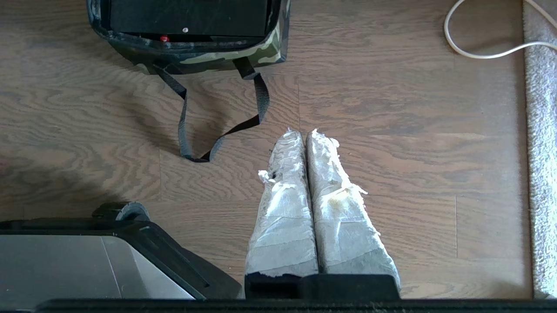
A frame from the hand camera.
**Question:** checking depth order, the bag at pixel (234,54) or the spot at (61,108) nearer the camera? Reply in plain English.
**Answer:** Between the bag at pixel (234,54) and the spot at (61,108), the one more in the foreground is the bag at pixel (234,54).

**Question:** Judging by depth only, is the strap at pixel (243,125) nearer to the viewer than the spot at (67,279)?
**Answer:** No

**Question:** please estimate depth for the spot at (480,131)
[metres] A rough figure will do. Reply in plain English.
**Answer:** The z-distance from the camera to the spot at (480,131) is 0.57 metres.

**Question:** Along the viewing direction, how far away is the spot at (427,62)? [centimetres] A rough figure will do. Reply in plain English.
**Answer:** Relative to the camera, the spot at (427,62) sits at a depth of 57 centimetres.

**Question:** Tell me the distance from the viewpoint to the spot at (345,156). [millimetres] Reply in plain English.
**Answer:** Looking through the camera, the spot at (345,156) is about 579 millimetres away.

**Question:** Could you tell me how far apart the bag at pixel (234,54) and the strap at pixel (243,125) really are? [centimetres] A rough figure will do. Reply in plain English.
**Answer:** Going straight from the bag at pixel (234,54) to the strap at pixel (243,125) covers 16 centimetres.

